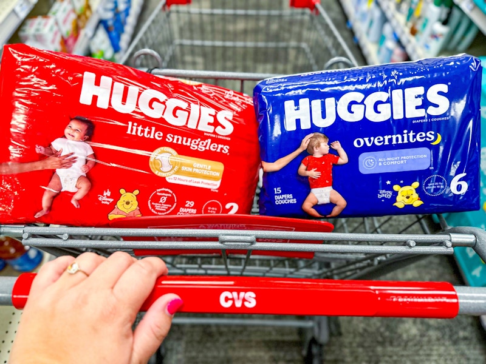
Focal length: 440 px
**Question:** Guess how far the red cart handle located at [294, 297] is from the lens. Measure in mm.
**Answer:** Approx. 356 millimetres.

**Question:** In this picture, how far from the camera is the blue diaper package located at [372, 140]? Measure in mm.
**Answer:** Approx. 480 millimetres.

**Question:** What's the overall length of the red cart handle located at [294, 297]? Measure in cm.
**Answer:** Approx. 36.4 centimetres.

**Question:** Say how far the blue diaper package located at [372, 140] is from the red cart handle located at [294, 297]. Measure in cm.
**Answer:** Approx. 21.2 centimetres.

